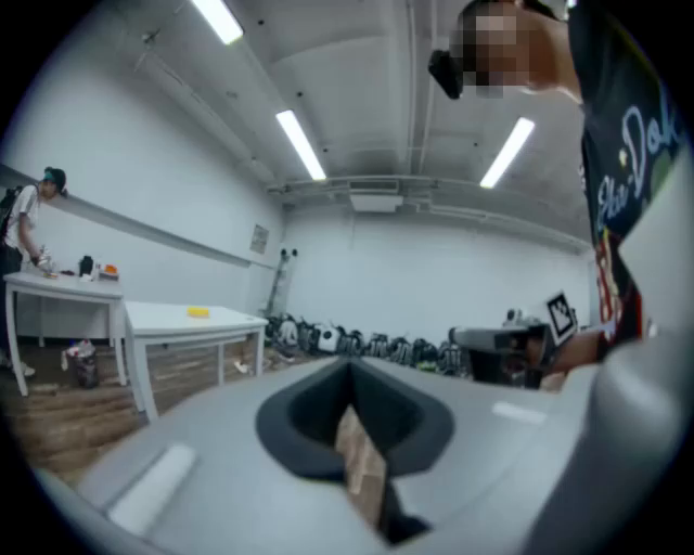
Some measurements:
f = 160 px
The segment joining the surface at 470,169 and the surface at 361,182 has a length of 7.0 ft.
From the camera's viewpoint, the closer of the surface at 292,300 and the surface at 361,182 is the surface at 361,182.
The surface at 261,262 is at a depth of 11.0 ft.
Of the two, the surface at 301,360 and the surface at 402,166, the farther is the surface at 402,166.
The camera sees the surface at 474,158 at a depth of 6.9 ft.
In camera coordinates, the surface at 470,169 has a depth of 7.8 ft.
